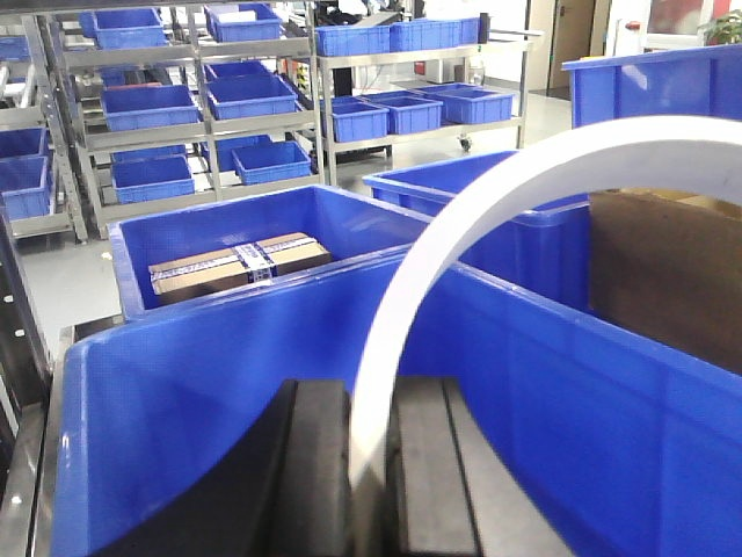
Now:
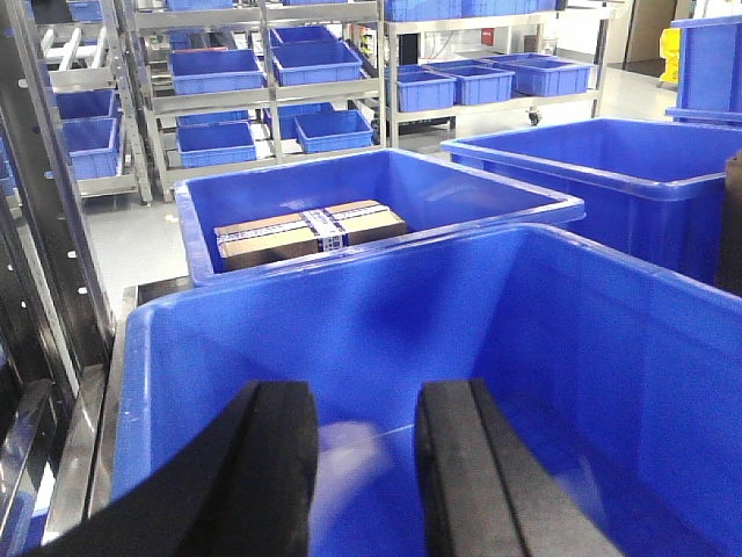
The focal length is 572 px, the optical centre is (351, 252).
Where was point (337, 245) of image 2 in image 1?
[267, 277]
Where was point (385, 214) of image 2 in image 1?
[311, 245]
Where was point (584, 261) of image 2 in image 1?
[462, 282]
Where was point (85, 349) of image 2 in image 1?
[23, 390]
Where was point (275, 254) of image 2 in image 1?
[207, 288]
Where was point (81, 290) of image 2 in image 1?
[18, 333]
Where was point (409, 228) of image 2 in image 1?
[334, 257]
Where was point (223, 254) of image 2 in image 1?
[156, 291]
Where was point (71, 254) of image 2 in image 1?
[7, 299]
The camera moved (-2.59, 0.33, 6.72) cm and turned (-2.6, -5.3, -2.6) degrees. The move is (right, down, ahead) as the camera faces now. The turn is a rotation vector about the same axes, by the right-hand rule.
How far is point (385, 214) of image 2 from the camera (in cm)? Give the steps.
Same point in image 1: (311, 245)
Lens distortion: small
With the camera's turn undone = (311, 245) rotated by (2.6, 5.3, 2.6) degrees = (365, 218)
Shift in x = 365 − 385 = -20 px
Pixels from centre = 365 − 351 = 14 px
Depth = (focal length × move right − pixels from centre × move ahead) ÷ shift = (572 × (-2.59) − 14 × 6.72) ÷ (-20) = (-1481.48 − 94.08) ÷ (-20) = -1575.56 ÷ (-20) = 78.8 cm
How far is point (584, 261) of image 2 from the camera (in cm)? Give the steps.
Same point in image 1: (462, 282)
Lens distortion: small
With the camera's turn undone = (462, 282) rotated by (2.6, 5.3, 2.6) degrees = (517, 263)
Shift in x = 517 − 584 = -67 px
Pixels from centre = 517 − 351 = 166 px
Depth = (focal length × move right − pixels from centre × move ahead) ÷ shift = (572 × (-2.59) − 166 × 6.72) ÷ (-67) = (-1481.48 − 1115.52) ÷ (-67) = -2597 ÷ (-67) = 38.8 cm
